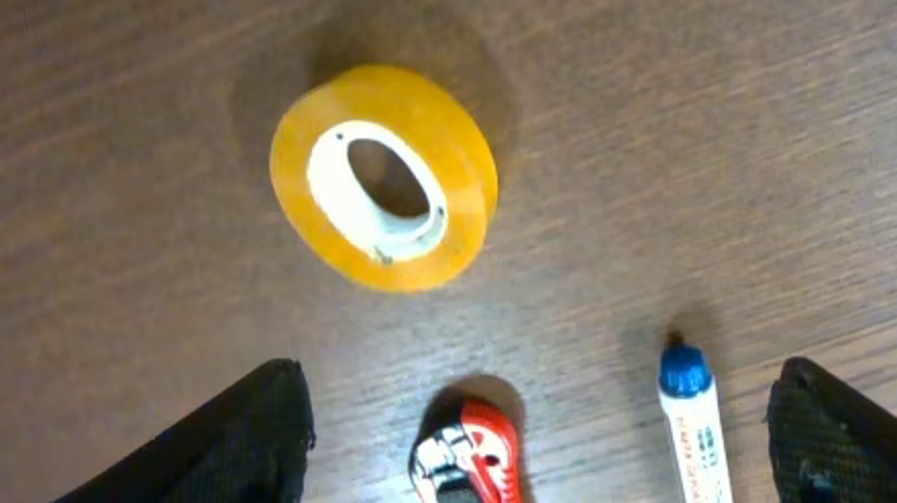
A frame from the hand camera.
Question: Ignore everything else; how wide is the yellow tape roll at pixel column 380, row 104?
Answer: About 53 mm.

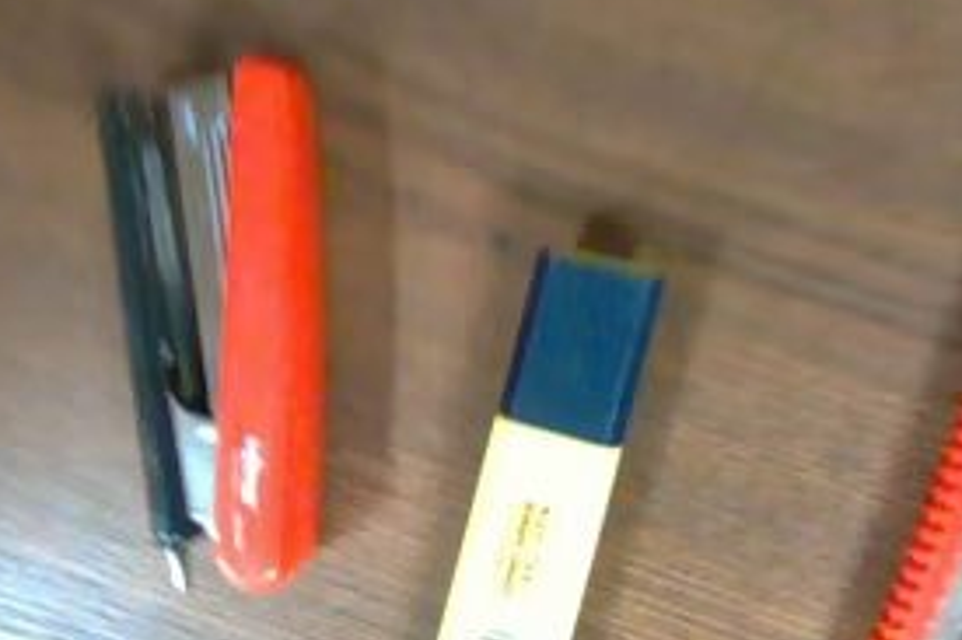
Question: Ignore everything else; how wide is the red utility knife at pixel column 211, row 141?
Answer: About 41 mm.

